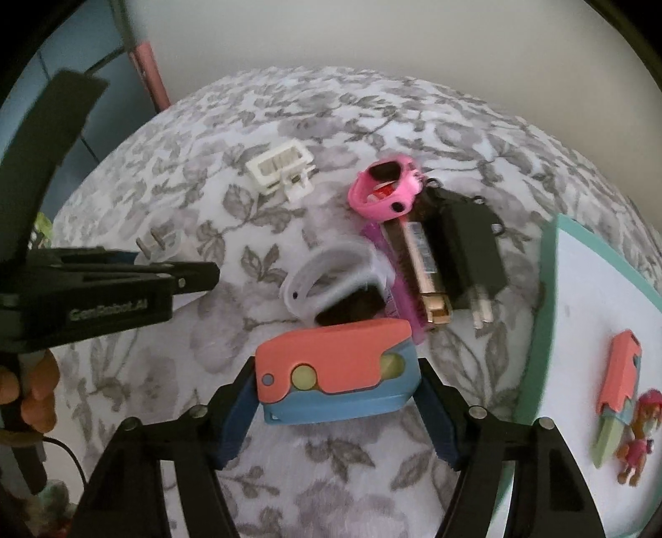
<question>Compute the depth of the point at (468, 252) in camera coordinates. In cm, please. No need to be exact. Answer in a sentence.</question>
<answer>The estimated depth of the point at (468, 252) from the camera is 12 cm.</answer>
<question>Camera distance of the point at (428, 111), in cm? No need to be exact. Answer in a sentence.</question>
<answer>The range from the camera to the point at (428, 111) is 27 cm.</answer>
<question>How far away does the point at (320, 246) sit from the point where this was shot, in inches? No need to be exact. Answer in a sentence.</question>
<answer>The estimated depth of the point at (320, 246) from the camera is 7 in.</answer>
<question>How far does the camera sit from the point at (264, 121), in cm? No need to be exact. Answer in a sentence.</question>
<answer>From the lens, the point at (264, 121) is about 30 cm away.</answer>
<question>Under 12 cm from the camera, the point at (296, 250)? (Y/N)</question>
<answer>N.</answer>
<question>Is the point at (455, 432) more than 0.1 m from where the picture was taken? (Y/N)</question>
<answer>N.</answer>
